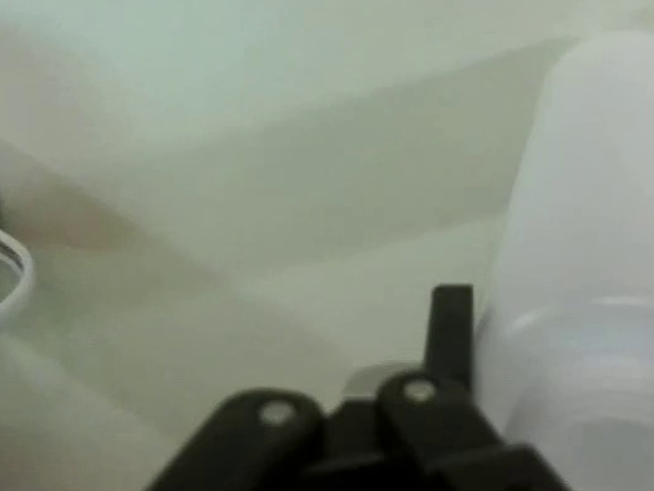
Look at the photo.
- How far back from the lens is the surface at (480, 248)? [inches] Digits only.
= 12.9
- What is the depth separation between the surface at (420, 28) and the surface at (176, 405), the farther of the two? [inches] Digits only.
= 5.0
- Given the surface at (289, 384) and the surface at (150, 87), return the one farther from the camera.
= surface at (289, 384)
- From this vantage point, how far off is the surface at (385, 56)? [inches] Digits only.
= 11.9
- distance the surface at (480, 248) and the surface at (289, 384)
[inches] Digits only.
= 4.4
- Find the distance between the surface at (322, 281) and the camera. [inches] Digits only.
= 14.1
